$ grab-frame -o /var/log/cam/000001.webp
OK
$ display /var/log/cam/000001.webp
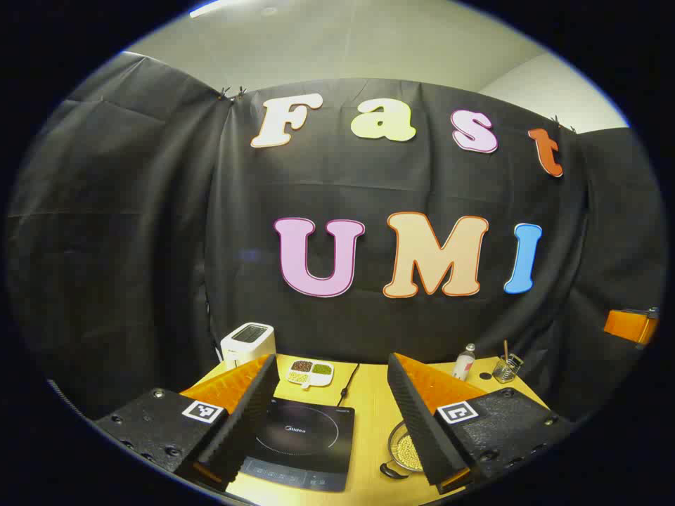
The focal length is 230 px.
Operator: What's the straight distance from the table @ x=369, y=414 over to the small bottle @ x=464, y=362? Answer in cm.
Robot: 32.8
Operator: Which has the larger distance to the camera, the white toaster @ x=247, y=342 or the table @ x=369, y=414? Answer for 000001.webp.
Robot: white toaster
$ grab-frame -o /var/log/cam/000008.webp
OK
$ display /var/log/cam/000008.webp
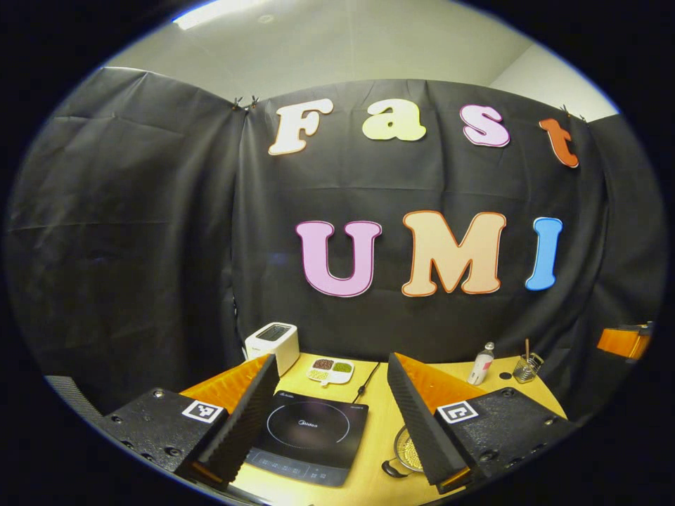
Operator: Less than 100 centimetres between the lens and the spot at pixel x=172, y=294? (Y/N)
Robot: Y
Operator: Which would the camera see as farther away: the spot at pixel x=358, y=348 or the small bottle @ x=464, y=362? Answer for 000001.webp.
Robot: spot at pixel x=358, y=348
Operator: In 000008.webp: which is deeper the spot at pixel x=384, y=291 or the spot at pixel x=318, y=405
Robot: spot at pixel x=384, y=291
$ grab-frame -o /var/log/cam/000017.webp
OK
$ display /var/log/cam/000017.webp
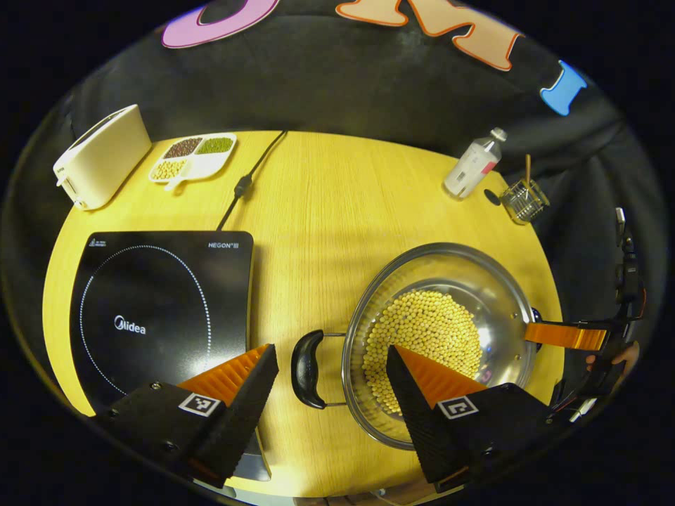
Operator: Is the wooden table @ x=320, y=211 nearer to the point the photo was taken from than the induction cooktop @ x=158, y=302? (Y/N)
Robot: N
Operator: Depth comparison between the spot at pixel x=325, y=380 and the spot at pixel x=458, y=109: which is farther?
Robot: spot at pixel x=458, y=109
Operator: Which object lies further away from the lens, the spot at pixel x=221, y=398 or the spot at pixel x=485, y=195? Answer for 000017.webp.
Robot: spot at pixel x=485, y=195
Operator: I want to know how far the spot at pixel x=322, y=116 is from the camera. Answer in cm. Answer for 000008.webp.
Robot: 71.8
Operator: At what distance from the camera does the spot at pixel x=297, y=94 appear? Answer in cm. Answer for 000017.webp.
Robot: 31.4
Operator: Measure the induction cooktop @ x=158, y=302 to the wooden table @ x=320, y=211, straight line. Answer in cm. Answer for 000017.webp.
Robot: 24.1
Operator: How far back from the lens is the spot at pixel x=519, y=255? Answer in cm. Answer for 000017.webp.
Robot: 34.9
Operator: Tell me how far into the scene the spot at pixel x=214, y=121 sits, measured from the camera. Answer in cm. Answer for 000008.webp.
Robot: 72.2
